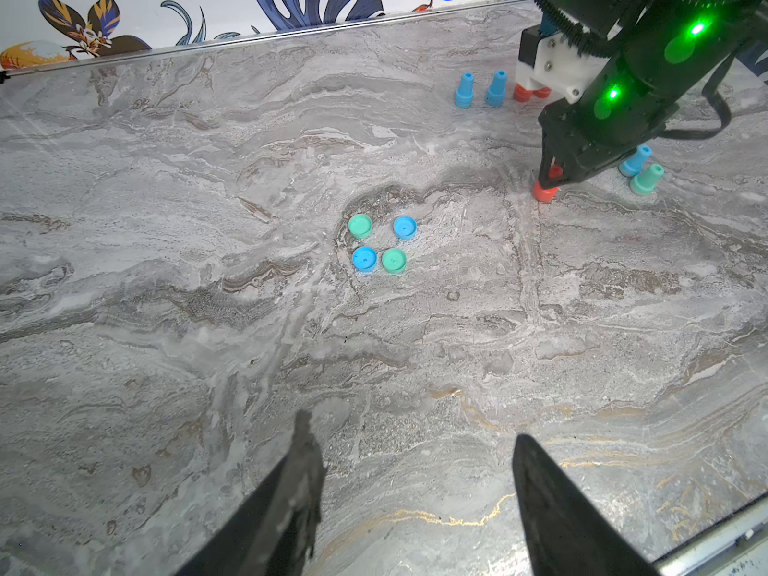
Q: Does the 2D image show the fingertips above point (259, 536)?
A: yes
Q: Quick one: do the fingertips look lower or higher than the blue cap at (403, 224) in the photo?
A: lower
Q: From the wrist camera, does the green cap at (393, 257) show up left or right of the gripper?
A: left
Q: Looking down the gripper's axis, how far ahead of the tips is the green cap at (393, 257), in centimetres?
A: 25.7 centimetres
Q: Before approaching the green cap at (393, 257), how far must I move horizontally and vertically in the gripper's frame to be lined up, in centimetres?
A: left 2.5 centimetres, then down 5.7 centimetres
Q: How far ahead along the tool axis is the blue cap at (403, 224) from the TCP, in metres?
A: 0.288 metres
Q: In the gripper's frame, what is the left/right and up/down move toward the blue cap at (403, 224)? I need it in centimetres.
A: left 1.6 centimetres, then down 3.4 centimetres
